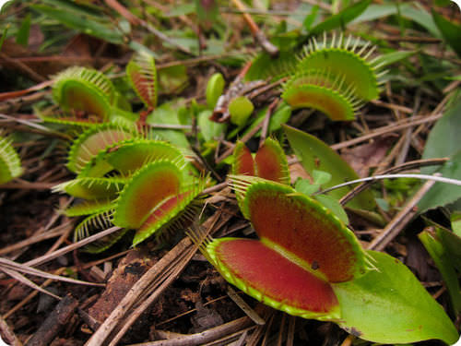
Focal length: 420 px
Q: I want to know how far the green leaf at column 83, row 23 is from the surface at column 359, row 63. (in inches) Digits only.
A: 3.7
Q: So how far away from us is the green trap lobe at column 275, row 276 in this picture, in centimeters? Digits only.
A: 7.9
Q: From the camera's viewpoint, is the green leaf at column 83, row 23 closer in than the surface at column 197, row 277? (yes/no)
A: No
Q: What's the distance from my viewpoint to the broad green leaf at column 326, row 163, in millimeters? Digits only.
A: 101
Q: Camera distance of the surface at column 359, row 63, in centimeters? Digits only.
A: 10.5
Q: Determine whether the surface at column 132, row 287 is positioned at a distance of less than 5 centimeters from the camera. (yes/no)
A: No
